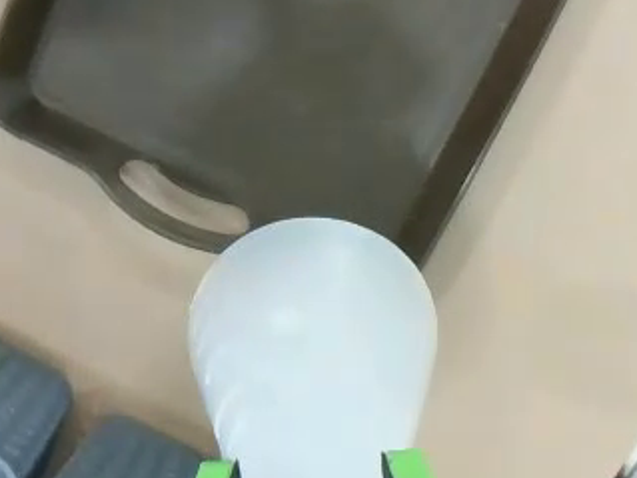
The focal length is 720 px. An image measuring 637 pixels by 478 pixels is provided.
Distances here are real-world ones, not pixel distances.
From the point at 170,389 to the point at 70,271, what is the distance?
0.105m

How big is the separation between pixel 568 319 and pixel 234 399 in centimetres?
33.8

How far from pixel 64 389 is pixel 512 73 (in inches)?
13.88

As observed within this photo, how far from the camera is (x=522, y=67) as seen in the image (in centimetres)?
39.3

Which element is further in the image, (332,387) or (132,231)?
(132,231)

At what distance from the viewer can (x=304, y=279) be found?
8.17 inches

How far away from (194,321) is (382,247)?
6.3 cm

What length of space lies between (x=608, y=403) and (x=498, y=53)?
0.249 meters

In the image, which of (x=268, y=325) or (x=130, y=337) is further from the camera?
(x=130, y=337)

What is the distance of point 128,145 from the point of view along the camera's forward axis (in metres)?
0.432

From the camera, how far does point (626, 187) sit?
0.438 m

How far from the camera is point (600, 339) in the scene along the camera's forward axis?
0.463 metres

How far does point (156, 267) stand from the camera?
456mm

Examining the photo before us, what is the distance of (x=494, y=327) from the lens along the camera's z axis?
1.516 ft

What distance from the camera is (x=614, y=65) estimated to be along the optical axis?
1.379ft

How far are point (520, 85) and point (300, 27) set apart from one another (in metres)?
0.130

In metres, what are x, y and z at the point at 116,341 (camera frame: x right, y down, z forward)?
(-0.135, 0.067, 0.469)

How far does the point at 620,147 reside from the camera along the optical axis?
43.3cm

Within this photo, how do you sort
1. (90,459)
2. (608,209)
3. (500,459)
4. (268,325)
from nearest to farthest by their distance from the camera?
(268,325)
(90,459)
(608,209)
(500,459)

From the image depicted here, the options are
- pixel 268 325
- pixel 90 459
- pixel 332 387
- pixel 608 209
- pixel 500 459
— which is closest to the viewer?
pixel 332 387

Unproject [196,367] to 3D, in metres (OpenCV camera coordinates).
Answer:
(-0.035, 0.037, 0.208)

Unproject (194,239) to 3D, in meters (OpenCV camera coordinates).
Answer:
(-0.071, 0.000, 0.412)
